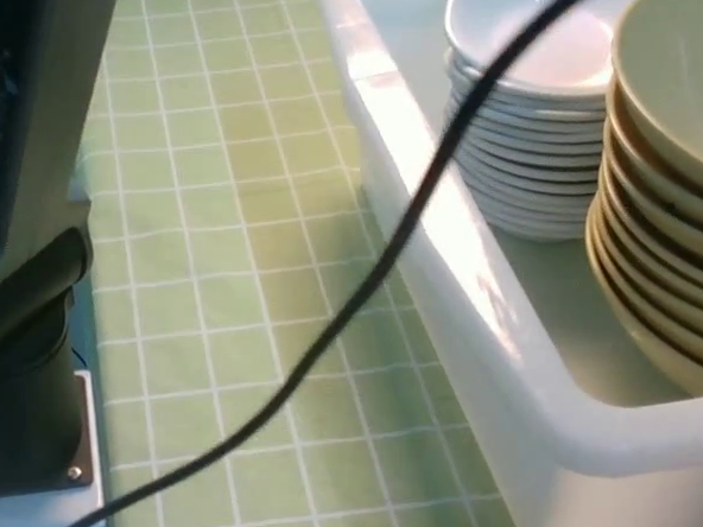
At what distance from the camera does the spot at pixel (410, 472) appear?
~55.5 cm
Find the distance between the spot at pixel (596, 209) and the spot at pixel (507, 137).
~10.6 cm
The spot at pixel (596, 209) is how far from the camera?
~54.1 cm
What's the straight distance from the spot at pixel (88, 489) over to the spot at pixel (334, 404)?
~14.1 cm
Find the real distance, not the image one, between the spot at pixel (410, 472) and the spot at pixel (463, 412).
~4.9 cm
